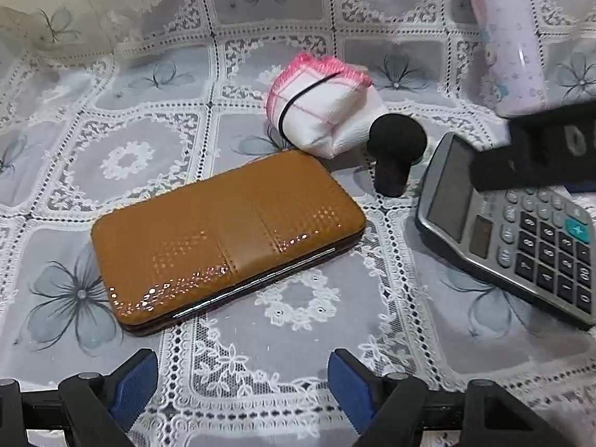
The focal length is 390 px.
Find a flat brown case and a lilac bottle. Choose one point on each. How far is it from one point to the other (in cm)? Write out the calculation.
Flat brown case: at (228, 238), depth ~ 21.0 cm
Lilac bottle: at (502, 24), depth ~ 25.9 cm
Offset in the image plane ~ 33.6 cm
Depth offset = 25.9 - 21.0 = 4.9 cm
Total distance = sqrt(offset in the image plane**2 + depth offset**2) = sqrt(33.6**2 + 4.9**2) = 34.0 cm
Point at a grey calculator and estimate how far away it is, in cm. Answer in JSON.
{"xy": [518, 244], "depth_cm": 20.1}
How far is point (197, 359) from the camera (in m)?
0.186
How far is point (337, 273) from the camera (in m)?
0.212
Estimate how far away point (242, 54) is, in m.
0.369
